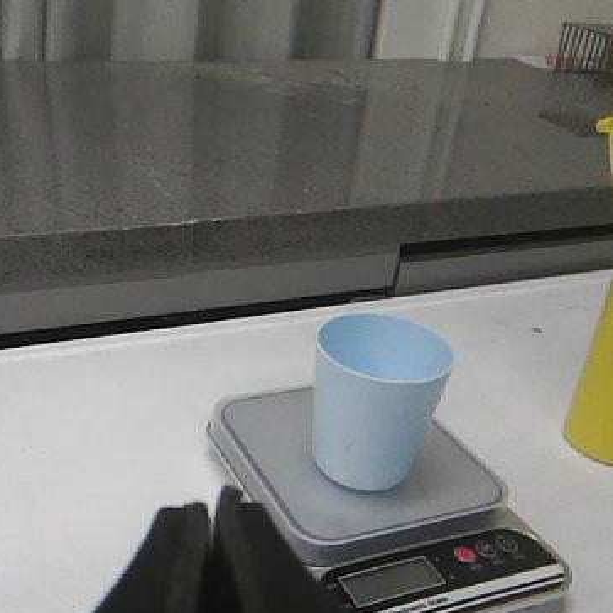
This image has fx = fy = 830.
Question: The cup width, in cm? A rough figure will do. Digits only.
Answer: 6

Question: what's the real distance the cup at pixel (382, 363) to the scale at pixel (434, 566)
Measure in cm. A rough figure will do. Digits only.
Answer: 12

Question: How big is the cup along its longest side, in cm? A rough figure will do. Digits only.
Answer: 10

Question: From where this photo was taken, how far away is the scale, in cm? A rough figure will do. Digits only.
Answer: 45

